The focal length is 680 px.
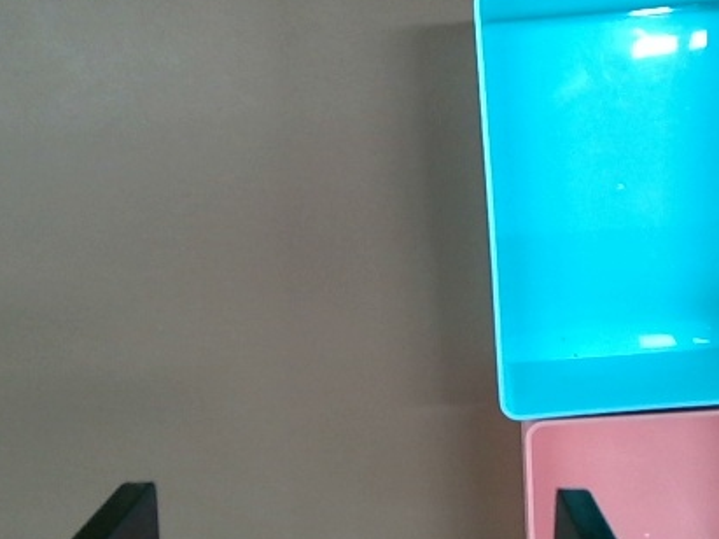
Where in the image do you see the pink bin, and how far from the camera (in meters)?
[684, 532], 0.617 meters

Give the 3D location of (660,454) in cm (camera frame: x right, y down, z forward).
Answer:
(27.7, 17.0, 60.5)

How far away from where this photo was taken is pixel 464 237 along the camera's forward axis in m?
0.587

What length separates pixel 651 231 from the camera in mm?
571

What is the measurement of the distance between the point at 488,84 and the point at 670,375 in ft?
0.936

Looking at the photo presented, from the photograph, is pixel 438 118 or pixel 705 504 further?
pixel 705 504

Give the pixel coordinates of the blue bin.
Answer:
(651,391)

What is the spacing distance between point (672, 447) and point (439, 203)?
0.310m

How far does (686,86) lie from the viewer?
1.790 feet

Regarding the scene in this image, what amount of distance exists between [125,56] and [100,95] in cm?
4.0

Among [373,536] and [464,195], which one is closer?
[464,195]

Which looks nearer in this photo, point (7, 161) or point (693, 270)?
point (693, 270)

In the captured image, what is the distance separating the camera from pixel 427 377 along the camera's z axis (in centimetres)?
61.4

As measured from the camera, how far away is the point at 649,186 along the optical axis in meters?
0.564

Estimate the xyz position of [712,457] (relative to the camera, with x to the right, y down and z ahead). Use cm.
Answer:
(32.5, 17.3, 60.1)

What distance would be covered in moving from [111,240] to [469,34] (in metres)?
0.362

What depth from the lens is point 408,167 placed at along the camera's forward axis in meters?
0.581

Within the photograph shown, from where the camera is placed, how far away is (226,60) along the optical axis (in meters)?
0.580

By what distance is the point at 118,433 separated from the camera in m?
0.653
